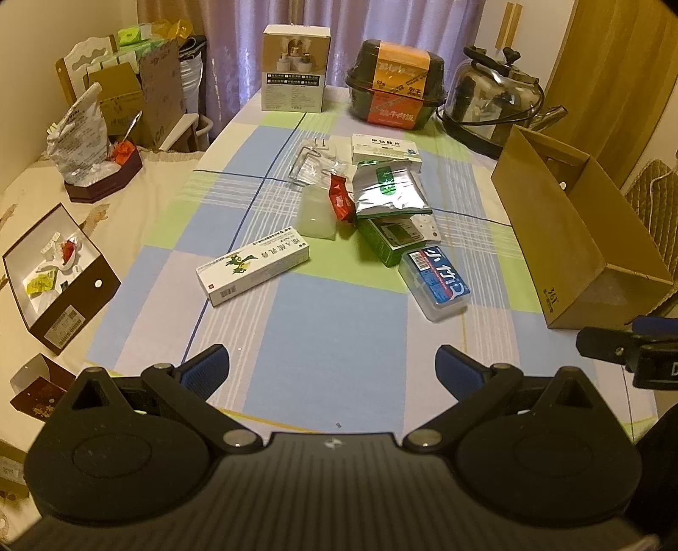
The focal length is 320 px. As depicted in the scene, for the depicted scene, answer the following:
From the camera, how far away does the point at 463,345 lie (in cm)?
32.6

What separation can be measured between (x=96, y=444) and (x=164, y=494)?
0.072ft

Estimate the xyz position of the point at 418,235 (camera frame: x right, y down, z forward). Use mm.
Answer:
(106, -45, 384)

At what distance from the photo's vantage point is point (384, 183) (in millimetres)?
350

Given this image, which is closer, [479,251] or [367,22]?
[479,251]

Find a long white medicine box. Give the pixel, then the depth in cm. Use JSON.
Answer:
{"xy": [253, 269], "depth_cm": 32.7}

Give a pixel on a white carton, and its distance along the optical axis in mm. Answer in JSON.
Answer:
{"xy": [295, 68], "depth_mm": 540}

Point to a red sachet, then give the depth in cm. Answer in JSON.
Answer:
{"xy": [341, 199], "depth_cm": 38.9}

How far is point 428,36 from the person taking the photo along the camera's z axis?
1.194 metres

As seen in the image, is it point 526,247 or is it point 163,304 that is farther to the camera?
point 526,247

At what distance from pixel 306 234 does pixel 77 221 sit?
829 mm

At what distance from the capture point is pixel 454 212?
0.472 m

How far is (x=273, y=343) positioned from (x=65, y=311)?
52.1 centimetres

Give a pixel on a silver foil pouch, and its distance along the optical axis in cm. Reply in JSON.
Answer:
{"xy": [389, 187], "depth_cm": 34.6}

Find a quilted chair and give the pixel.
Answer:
(655, 191)

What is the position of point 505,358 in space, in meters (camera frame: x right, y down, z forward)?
(0.198, 0.102, 0.318)

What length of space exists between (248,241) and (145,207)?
23.80 inches

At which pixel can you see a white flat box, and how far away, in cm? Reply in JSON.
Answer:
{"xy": [386, 149], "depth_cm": 51.7}

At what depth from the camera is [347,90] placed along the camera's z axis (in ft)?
2.401

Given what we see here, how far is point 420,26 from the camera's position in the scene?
1.158 meters

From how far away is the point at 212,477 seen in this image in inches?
1.85

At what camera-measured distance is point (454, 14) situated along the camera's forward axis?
1060mm

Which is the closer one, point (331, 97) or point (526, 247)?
point (526, 247)
